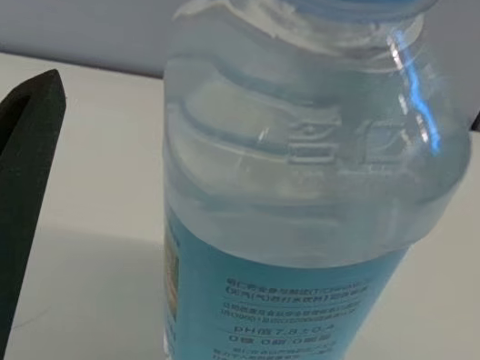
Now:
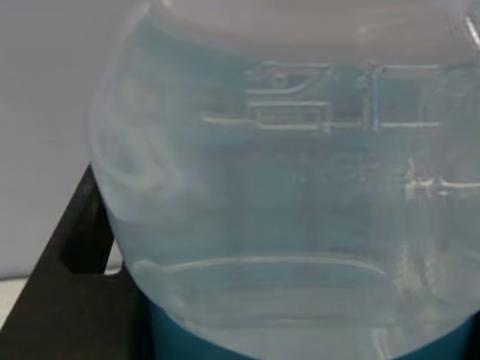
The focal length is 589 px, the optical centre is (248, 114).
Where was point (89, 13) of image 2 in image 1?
out of view
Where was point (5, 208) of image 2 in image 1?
out of view
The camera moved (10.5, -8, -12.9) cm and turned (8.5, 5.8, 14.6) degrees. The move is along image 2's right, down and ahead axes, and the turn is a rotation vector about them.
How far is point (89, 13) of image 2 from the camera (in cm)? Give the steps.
Match in image 1: out of view, so can't triangulate
Depth by eye ~ 30.5 cm
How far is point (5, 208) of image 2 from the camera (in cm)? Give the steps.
Match in image 1: out of view, so can't triangulate
Depth by eye ~ 38.0 cm
